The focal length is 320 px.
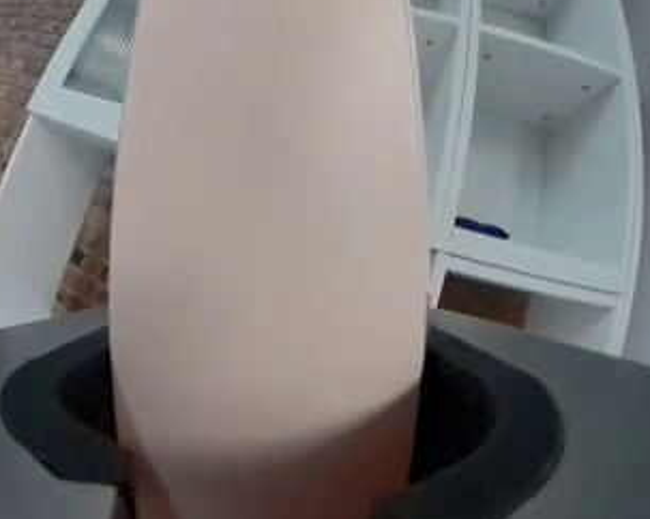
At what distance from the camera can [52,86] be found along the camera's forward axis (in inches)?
15.13

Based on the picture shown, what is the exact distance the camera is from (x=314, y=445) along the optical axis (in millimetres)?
85

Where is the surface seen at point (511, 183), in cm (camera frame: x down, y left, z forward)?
(-12.9, -37.5, 60.7)

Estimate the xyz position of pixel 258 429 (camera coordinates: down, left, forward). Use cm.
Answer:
(4.4, 1.5, 8.2)

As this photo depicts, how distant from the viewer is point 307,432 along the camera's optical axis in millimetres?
84

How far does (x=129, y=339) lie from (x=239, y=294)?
3.1cm

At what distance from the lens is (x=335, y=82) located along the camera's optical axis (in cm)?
6.9

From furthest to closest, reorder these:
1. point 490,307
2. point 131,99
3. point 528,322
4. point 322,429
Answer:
point 490,307, point 528,322, point 322,429, point 131,99

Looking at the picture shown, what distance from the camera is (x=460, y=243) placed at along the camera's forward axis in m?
0.39

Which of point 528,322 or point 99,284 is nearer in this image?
point 528,322

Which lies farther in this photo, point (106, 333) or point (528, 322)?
point (528, 322)

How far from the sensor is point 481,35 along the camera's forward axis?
0.38 meters

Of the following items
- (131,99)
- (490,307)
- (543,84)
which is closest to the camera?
(131,99)

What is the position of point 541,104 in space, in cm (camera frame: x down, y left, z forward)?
(-25.2, -41.2, 50.7)

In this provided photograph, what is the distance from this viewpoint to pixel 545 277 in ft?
1.27

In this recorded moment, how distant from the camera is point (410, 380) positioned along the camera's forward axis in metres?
0.09

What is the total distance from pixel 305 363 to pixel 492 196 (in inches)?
25.15

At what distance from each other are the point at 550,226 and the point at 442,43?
0.39 m

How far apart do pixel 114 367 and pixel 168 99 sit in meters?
0.07

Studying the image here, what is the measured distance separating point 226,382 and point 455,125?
408 mm

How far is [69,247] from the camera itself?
63.9 cm

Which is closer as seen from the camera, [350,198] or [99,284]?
[350,198]

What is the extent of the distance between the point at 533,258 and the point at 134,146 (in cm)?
44.1
